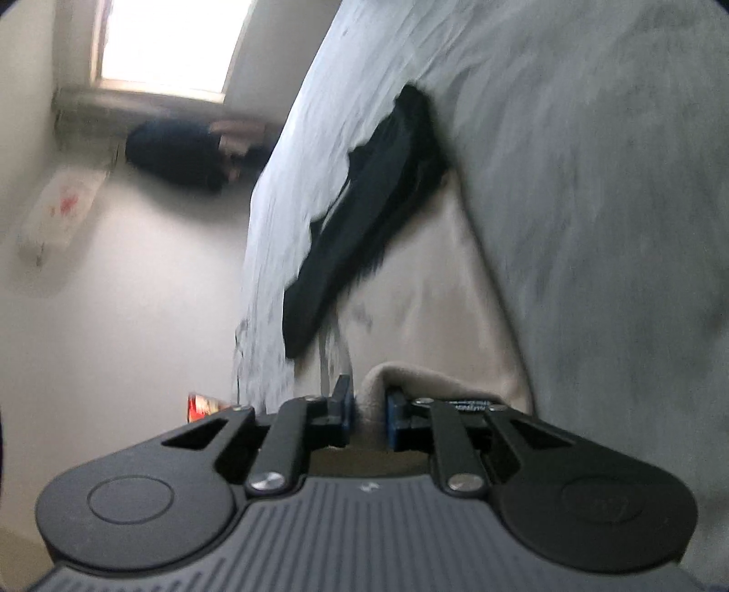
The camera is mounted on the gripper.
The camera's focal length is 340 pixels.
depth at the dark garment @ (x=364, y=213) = 35.7cm
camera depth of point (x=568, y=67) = 14.3cm
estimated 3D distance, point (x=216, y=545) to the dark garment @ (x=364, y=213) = 34.6cm
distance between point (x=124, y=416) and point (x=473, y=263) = 219.5cm
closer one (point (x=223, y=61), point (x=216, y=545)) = point (x=216, y=545)
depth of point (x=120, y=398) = 162.1cm
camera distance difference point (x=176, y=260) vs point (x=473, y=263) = 197.6cm
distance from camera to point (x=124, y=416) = 159.3cm
